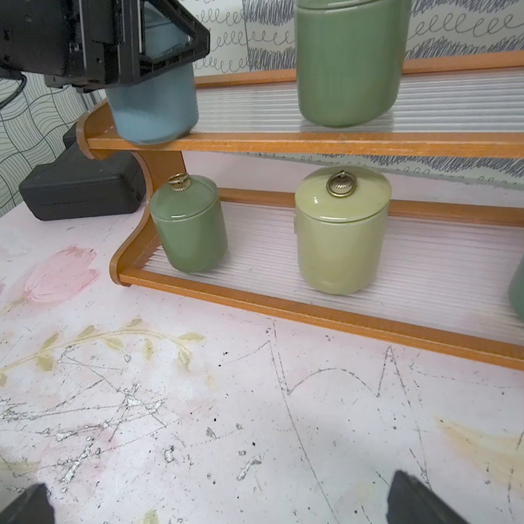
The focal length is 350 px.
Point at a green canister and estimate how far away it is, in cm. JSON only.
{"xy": [189, 227], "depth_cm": 35.4}
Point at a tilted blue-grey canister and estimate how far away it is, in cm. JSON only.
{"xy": [153, 101], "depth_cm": 28.6}
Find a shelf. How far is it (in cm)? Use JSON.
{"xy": [346, 141], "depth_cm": 24.3}
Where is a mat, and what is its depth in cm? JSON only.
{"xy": [210, 373], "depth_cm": 33.5}
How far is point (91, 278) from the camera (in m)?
0.47
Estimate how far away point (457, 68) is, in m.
0.29
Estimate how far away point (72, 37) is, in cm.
23.0
